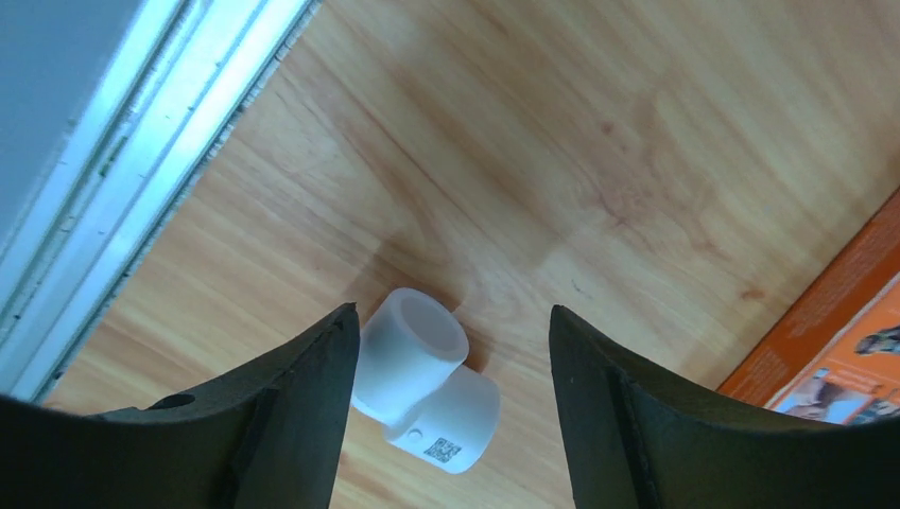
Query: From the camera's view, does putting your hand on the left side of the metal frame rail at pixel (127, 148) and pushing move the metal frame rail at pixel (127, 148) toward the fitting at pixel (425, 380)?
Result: yes
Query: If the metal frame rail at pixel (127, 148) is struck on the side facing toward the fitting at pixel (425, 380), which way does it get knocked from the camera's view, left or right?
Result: left
